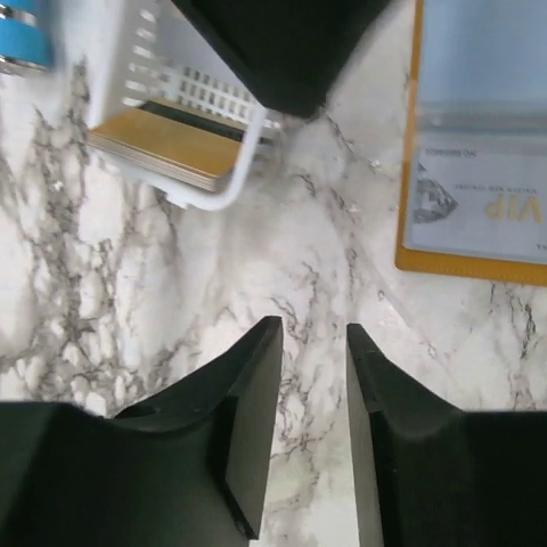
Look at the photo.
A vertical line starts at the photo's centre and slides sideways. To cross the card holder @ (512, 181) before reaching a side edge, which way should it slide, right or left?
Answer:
Right.
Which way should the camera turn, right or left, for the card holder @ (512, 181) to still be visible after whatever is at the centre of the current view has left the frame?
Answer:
Right.
